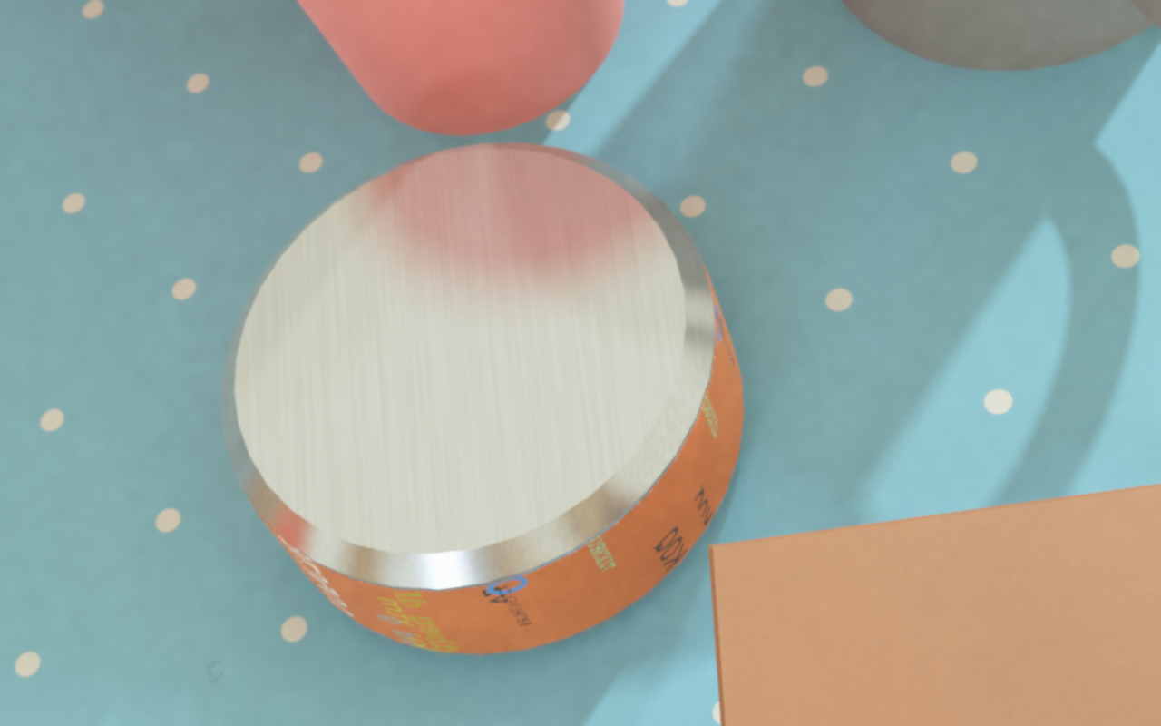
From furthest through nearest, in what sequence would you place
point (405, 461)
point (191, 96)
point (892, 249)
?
point (191, 96), point (892, 249), point (405, 461)

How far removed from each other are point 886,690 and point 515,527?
0.228 feet

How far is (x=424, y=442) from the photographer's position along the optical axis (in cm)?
37.1

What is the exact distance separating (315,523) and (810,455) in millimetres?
86

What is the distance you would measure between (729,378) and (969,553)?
70 millimetres

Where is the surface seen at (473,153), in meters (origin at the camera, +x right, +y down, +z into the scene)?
(-0.018, -0.036, 0.398)

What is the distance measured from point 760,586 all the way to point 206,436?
5.32 inches

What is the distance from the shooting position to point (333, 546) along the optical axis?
0.367 metres

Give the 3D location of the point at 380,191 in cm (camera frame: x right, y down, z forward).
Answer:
(-3.5, -3.0, 39.9)

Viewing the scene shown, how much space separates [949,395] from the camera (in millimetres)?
393

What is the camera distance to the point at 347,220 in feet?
1.305

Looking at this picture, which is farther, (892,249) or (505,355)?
(892,249)

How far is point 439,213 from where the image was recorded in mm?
394

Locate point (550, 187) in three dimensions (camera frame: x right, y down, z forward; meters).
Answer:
(-0.005, -0.030, 0.391)

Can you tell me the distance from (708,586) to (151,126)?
0.159 metres

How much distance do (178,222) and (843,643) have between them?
7.31 inches

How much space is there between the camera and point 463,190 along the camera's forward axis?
1.296 ft

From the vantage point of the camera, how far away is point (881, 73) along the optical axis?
0.430m

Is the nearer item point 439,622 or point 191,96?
point 439,622

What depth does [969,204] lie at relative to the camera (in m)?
0.411

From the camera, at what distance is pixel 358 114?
1.493 ft

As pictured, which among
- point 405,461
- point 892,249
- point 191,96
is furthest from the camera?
point 191,96
